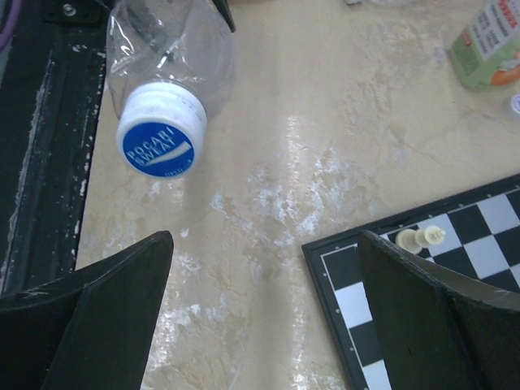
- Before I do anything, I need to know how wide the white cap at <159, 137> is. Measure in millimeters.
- 27 mm.
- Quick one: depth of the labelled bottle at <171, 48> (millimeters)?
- 123 mm.
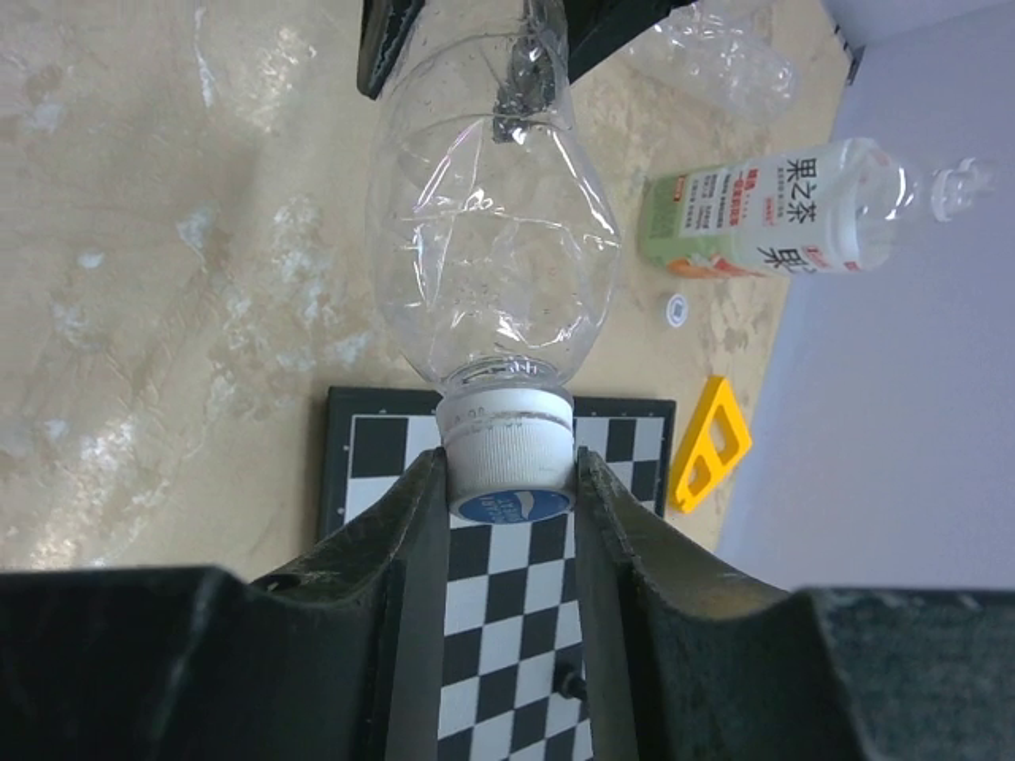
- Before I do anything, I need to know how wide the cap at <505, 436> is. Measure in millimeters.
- 27 mm.
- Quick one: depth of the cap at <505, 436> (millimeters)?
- 131 mm.
